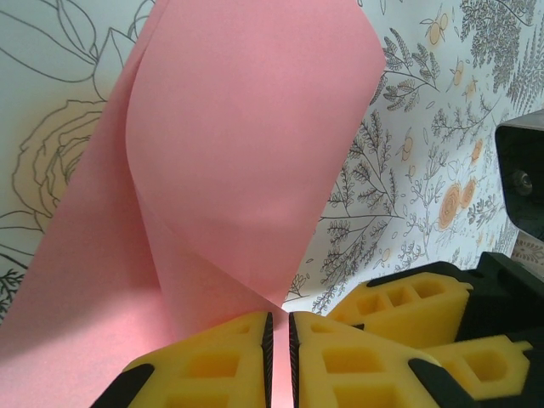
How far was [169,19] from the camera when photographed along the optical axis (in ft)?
0.28

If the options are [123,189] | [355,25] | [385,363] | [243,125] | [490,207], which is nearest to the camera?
[385,363]

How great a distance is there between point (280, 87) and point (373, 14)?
2.38 inches

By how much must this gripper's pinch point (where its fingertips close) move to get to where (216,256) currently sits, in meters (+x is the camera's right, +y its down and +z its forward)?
(-0.023, -0.016, 0.025)

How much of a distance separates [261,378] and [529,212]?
115mm

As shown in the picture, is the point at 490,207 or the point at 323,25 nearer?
the point at 323,25

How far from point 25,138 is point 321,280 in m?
0.14

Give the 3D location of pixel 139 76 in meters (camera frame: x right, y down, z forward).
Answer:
(-0.034, -0.032, 0.083)

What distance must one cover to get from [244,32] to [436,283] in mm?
114

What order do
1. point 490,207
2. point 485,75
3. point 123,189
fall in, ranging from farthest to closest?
1. point 490,207
2. point 485,75
3. point 123,189

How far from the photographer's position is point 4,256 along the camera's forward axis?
0.243 feet

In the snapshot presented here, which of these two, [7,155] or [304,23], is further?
[304,23]

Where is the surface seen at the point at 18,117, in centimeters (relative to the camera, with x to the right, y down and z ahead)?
(-5.4, -1.8, 6.9)

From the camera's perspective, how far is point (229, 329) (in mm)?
78

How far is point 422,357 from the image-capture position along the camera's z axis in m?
0.06

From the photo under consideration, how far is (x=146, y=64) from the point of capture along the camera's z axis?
0.274ft

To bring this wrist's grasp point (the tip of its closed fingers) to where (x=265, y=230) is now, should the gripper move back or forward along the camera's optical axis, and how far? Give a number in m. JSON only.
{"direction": "forward", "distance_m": 0.036}

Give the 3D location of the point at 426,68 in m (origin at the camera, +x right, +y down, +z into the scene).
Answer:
(0.083, -0.075, 0.181)

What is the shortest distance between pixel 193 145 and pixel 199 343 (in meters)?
0.06

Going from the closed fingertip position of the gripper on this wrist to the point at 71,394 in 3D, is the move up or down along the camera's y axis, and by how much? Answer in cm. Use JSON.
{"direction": "down", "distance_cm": 2.0}

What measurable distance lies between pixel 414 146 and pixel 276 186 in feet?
0.37

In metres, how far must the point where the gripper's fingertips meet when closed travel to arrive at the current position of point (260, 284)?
0.04

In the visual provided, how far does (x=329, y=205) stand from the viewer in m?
0.15

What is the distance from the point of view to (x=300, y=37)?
4.52 inches

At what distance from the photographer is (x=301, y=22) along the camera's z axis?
0.372 feet

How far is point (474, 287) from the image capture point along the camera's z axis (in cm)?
12.4

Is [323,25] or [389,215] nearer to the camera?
[323,25]
